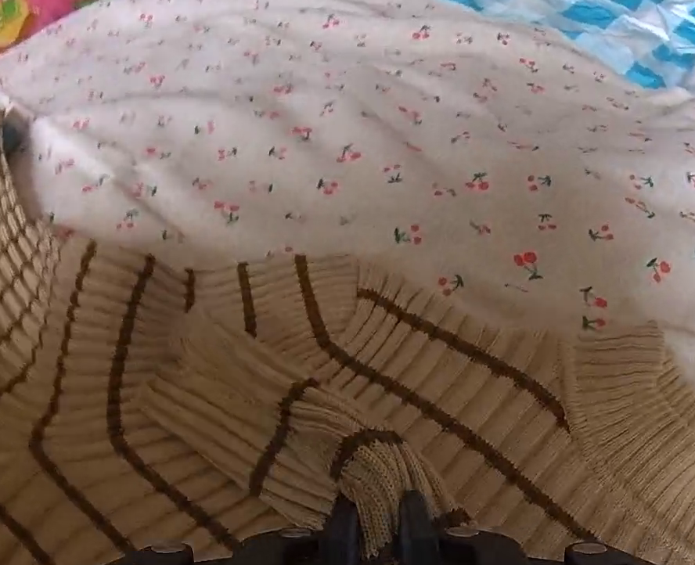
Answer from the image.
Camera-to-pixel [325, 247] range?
About 26.8 centimetres
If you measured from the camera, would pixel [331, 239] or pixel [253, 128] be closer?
Pixel [331, 239]
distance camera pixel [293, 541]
About 9.0 centimetres
